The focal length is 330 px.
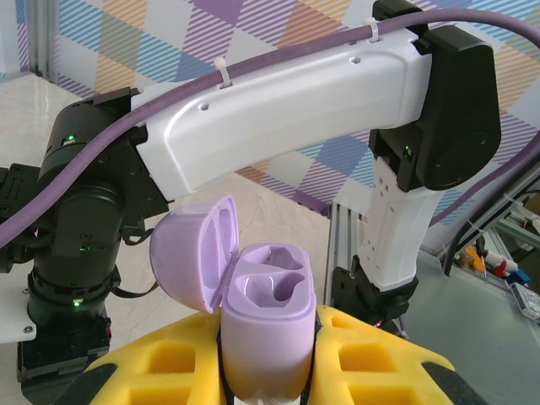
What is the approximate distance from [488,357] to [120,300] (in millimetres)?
656

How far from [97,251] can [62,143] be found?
80 millimetres

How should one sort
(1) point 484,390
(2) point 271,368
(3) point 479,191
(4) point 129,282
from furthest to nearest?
(3) point 479,191 > (1) point 484,390 > (4) point 129,282 > (2) point 271,368

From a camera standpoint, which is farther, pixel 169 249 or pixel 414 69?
pixel 414 69

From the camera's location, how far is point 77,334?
273 millimetres

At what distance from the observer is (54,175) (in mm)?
177

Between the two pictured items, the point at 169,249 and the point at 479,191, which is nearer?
the point at 169,249

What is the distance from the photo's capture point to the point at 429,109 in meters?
0.21

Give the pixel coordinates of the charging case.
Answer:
(268, 333)

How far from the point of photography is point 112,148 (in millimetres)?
179

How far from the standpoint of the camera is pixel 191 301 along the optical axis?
7.5 cm

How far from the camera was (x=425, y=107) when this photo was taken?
0.21 meters

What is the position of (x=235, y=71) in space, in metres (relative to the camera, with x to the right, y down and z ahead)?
(-0.018, -0.080, 0.200)

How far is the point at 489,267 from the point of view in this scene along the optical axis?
856 millimetres

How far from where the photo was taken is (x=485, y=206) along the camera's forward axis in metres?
0.71

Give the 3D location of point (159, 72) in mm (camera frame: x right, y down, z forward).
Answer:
(-227, -282, 711)

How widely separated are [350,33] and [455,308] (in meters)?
0.67

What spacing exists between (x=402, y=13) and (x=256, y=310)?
226mm

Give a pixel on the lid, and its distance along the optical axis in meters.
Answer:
(194, 253), 0.068 meters
